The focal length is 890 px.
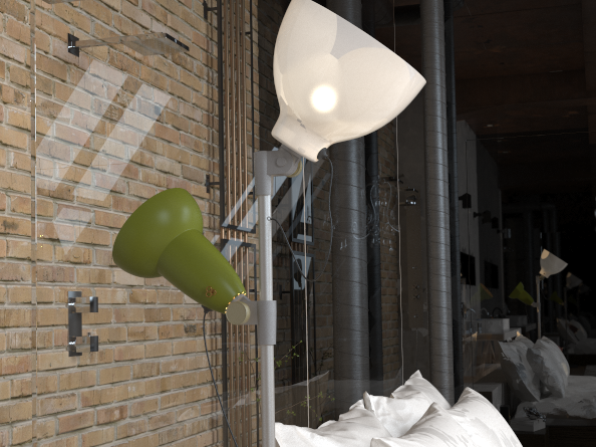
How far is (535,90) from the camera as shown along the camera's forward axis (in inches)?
194

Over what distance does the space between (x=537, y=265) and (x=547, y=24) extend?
1351 mm

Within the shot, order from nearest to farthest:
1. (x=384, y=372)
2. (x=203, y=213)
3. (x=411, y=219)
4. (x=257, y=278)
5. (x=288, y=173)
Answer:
(x=288, y=173), (x=203, y=213), (x=257, y=278), (x=384, y=372), (x=411, y=219)

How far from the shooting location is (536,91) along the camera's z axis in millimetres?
4926

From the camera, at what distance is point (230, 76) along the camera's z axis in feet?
7.69

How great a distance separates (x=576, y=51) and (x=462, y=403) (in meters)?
2.65

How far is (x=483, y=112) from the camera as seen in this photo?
501 centimetres

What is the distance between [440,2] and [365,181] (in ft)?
5.73

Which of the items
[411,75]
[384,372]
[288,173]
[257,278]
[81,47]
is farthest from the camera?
[384,372]

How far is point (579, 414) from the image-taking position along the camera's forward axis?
470 cm

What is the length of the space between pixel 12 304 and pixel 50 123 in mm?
1738

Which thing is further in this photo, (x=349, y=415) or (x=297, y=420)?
(x=297, y=420)

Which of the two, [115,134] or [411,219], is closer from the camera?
[115,134]

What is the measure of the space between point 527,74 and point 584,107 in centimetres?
37

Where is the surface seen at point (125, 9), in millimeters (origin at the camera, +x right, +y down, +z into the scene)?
(-343, -429, 1851)

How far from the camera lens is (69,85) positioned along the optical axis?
1.64 meters

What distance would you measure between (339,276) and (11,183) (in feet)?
3.88

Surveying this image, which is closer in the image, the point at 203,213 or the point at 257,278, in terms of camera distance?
the point at 203,213

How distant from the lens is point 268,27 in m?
2.63

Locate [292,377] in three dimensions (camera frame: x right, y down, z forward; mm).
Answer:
(-16, 464, 2679)

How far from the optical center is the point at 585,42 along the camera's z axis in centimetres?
486

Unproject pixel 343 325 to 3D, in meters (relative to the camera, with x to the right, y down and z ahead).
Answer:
(0.17, 0.37, 3.23)

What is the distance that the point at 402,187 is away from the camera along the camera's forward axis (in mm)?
5128
